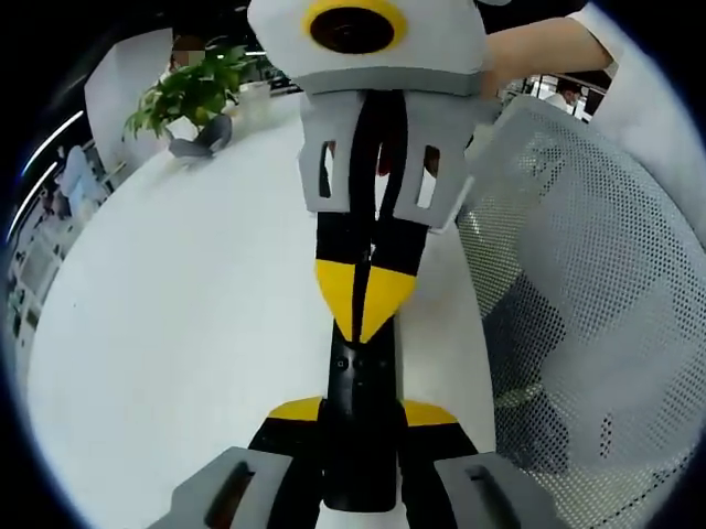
1. Find the distance between the slim black remote control at x=362, y=385 and pixel x=204, y=135. [centimeters]
63.8 cm.
2. Along the viewing direction, how far away is the slim black remote control at x=362, y=385 (centimeters)?
12.0 cm.
3. quick q: pixel x=210, y=129 under 20 cm from the cam?
No.
4. Now find how far pixel x=364, y=294 is from pixel x=444, y=227. [centimeters]
5.1 cm.
5. Relative to the camera, is pixel x=204, y=135 farther off than pixel x=205, y=282?
Yes.
6. Along the viewing direction, how far away is pixel x=364, y=294 (centimeters)?
11.7 cm.
